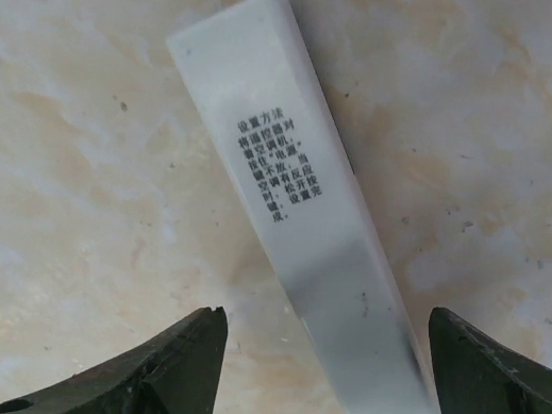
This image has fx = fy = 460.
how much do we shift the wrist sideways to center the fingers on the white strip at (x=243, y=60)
left: 0.7 in
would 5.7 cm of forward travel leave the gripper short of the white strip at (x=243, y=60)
no
